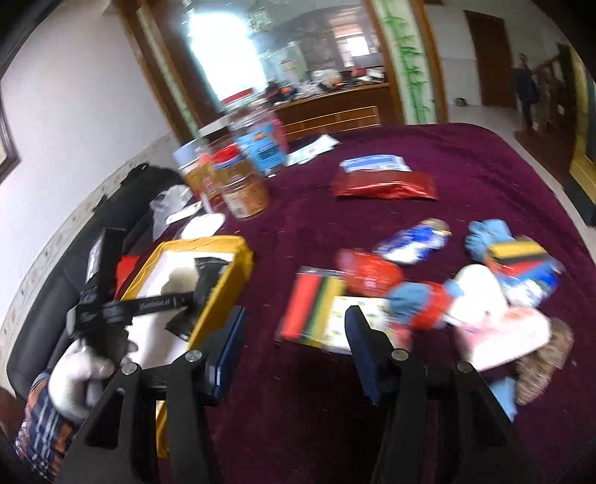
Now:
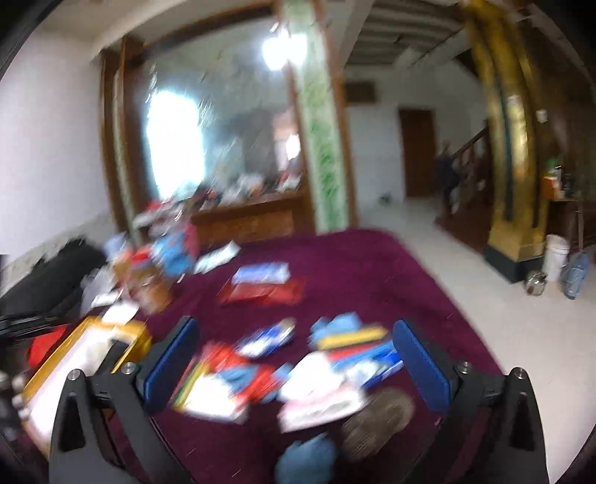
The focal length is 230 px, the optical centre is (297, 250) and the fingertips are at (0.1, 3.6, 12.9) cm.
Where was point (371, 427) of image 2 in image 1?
[543, 362]
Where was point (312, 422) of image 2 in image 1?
[504, 358]
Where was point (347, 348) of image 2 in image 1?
[515, 261]
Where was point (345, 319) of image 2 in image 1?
[501, 226]
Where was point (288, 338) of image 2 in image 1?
[442, 244]
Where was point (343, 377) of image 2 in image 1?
[504, 299]
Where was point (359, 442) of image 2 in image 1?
[529, 380]
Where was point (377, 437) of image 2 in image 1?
[545, 375]
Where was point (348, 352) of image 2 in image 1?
[518, 266]
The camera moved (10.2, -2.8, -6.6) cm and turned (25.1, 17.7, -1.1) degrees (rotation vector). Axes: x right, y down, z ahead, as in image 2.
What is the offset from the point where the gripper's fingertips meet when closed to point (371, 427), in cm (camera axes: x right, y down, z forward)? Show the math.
Match in image 1: (543, 362)
Lens distortion: too large to triangulate
Depth ≈ 15.1 cm
Right of the camera ≈ 6.7 cm
Down from the camera ≈ 15.8 cm
From the fingertips = (right, down, depth) - fingertips = (6.7, 15.8, 15.1) - (0.1, 3.6, 12.9) = (6.6, 12.2, 2.2) cm
Between the fingers? no
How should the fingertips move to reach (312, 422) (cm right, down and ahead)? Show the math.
Match in image 1: (504, 358)
Lens distortion: too large to triangulate
Depth ≈ 16.1 cm
Right of the camera ≈ 1.3 cm
Down from the camera ≈ 15.2 cm
From the fingertips = (right, down, depth) - fingertips = (1.3, 15.2, 16.1) - (0.1, 3.6, 12.9) = (1.2, 11.6, 3.2) cm
Between the fingers? no
